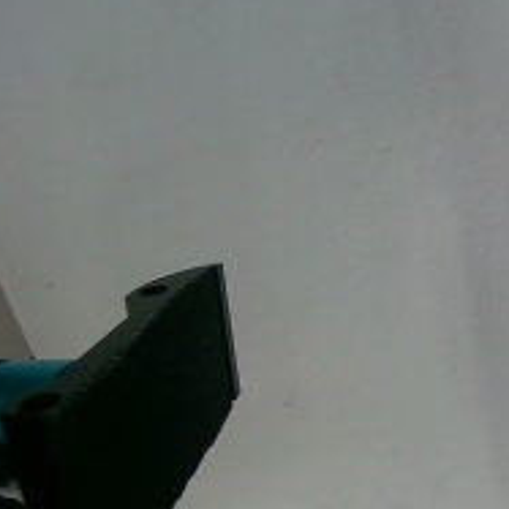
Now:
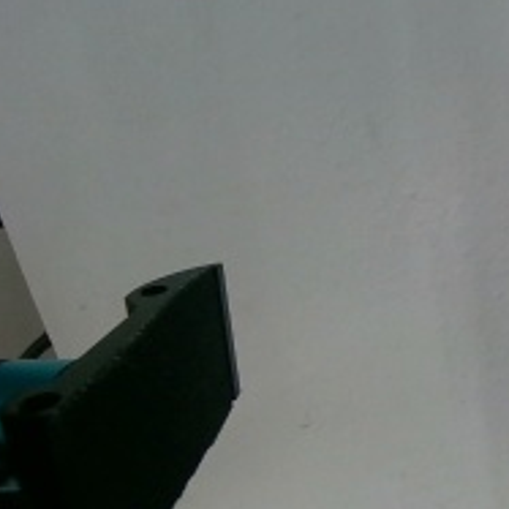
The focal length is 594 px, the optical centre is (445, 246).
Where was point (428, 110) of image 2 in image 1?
[400, 56]
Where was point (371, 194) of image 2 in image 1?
[345, 149]
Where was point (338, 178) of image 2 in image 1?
[310, 133]
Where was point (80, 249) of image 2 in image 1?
[45, 222]
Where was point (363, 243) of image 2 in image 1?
[340, 202]
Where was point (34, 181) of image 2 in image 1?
out of view
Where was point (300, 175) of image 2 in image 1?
[270, 132]
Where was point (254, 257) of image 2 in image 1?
[227, 222]
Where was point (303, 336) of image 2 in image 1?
[282, 305]
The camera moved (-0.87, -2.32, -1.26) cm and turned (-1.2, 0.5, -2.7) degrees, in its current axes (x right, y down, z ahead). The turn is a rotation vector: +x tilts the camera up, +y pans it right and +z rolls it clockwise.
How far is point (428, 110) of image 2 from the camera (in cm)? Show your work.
Same point in image 1: (400, 56)
Lens distortion: small
With the camera's turn undone = (400, 56) rotated by (1.2, -0.5, 2.7) degrees = (404, 40)
Disparity in y = 40 - 110 = -70 px
Pixels from centre = 40 - 246 = -206 px
Depth = (focal length × move down - pixels from centre × move ahead) / disparity = (594 × (-2.32) - (-206) × (-1.26)) / (-70) = (-1378.08 - 259.56) / (-70) = -1637.64 / (-70) = 23.4 cm
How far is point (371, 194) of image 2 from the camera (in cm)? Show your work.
Same point in image 1: (345, 149)
Lens distortion: small
With the camera's turn undone = (345, 149) rotated by (1.2, -0.5, 2.7) degrees = (344, 131)
Disparity in y = 131 - 194 = -63 px
Pixels from centre = 131 - 246 = -115 px
Depth = (focal length × move down - pixels from centre × move ahead) / disparity = (594 × (-2.32) - (-115) × (-1.26)) / (-63) = (-1378.08 - 144.9) / (-63) = -1522.98 / (-63) = 24.2 cm
